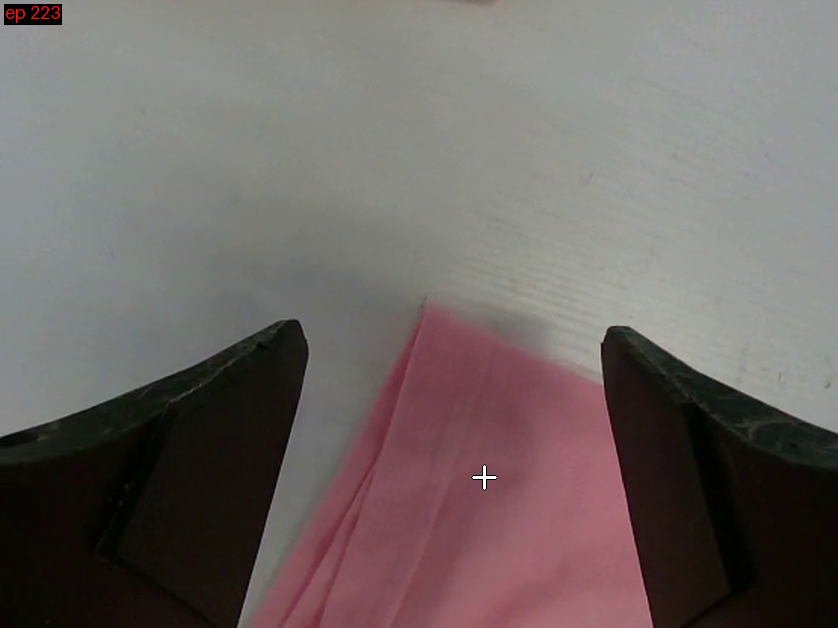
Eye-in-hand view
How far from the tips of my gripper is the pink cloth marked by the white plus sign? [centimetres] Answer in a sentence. It's 6.5 cm.
